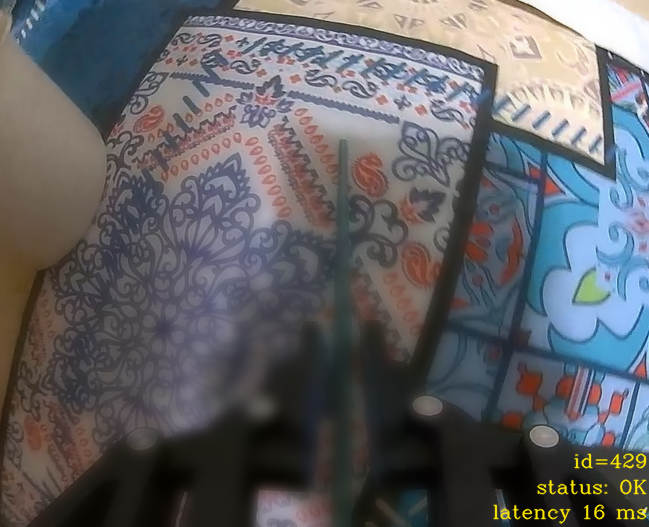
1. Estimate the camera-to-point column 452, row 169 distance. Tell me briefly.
Roughly 14.0 cm.
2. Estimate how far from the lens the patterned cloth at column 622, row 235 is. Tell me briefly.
It's 12.6 cm away.
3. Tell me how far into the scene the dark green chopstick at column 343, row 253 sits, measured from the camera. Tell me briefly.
That's 13.5 cm.
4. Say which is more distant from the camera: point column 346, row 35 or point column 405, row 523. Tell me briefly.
Farther: point column 346, row 35
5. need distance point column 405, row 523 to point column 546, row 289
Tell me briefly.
My estimate is 10.2 cm.
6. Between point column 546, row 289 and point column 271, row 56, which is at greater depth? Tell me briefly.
Point column 271, row 56 is further.
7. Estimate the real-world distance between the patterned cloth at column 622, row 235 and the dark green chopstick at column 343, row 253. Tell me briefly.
approx 12.2 cm
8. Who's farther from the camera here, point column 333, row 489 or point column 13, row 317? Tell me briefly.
Point column 13, row 317.
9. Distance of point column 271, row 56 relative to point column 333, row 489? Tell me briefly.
Best guess: 18.6 cm.
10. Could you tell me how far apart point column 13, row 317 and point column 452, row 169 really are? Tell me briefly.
I get 22.0 cm.
